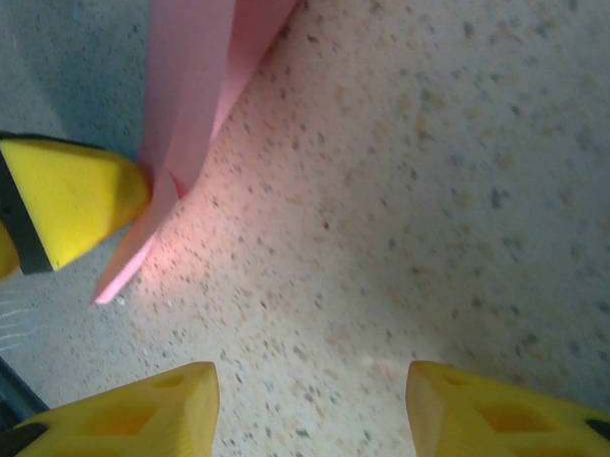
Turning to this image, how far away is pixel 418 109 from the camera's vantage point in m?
0.095

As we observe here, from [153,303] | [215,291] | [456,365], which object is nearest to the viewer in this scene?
[456,365]

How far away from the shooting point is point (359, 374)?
0.113m

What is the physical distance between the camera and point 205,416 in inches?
3.30

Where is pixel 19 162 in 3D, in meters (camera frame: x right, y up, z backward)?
(-0.116, 0.027, -0.157)

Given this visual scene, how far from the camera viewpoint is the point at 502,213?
85 millimetres

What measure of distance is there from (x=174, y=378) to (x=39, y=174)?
0.123m

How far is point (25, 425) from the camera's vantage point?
0.211 feet

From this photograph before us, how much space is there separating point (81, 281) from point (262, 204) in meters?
0.182

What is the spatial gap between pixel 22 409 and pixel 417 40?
1.652ft

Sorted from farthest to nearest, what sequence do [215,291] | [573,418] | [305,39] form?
[215,291] → [305,39] → [573,418]

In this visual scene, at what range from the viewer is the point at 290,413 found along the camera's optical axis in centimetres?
13.4

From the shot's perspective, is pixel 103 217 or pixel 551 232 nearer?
pixel 551 232

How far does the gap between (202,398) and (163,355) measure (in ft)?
0.397

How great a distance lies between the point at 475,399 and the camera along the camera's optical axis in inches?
2.76

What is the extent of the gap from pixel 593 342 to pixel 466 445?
0.122 ft

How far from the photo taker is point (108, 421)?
7.1 cm

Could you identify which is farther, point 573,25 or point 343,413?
point 343,413

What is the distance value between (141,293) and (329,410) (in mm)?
122

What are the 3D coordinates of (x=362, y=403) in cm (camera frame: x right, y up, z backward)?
(1.7, -5.2, -11.3)

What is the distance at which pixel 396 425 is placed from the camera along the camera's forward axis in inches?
4.19

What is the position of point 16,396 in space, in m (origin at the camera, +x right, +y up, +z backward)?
(-0.309, -0.180, -0.412)

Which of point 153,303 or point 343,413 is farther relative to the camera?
point 153,303
